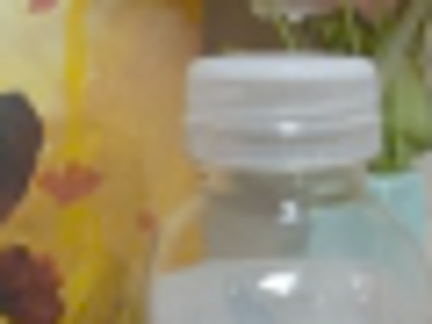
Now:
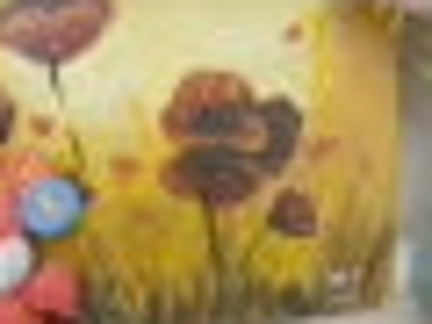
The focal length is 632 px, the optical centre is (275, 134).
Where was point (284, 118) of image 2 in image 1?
[17, 129]
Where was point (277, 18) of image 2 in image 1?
out of view
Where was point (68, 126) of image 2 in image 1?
out of view
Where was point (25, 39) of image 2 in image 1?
out of view
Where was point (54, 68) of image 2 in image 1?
out of view
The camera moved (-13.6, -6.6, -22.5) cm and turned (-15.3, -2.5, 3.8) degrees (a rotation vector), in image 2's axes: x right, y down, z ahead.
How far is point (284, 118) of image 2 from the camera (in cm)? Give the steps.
Match in image 1: (17, 129)
Lens distortion: too large to triangulate
Depth by eye ≈ 54.2 cm
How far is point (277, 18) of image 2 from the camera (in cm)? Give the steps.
Match in image 1: out of view, so can't triangulate
Depth by eye ≈ 52.2 cm
